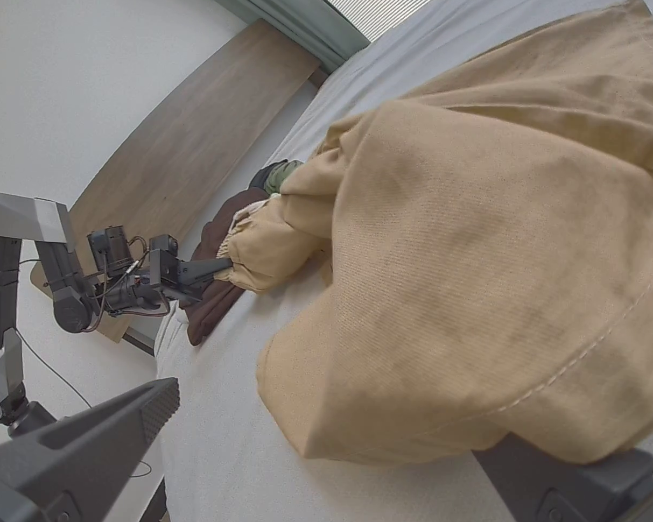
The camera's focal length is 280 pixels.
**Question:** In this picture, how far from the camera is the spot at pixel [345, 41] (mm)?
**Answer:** 1039 mm

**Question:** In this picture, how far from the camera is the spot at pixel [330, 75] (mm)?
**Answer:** 1182 mm

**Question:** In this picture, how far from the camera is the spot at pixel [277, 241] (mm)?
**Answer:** 284 mm

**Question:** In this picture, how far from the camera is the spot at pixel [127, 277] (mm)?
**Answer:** 330 mm

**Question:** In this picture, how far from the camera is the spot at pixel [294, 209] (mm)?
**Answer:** 256 mm

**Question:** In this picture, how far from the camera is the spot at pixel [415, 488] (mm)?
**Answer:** 107 mm

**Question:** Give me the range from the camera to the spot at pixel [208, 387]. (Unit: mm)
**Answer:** 329 mm

